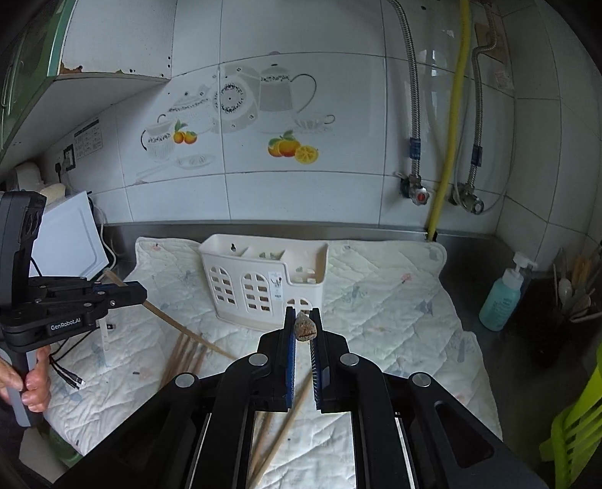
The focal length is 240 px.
the surface at (275, 147) z distance from camera ... 43.8 centimetres
the surface at (108, 247) depth (from camera) ... 56.7 centimetres
the surface at (275, 147) ↔ the surface at (403, 385) distance ... 45.3 centimetres
depth of the surface at (428, 166) ... 41.2 centimetres
the surface at (158, 82) z-depth ... 35.8 centimetres
the surface at (313, 451) depth estimate ... 19.3 centimetres
farther of the surface at (139, 251) and the surface at (403, 385) ... the surface at (139, 251)
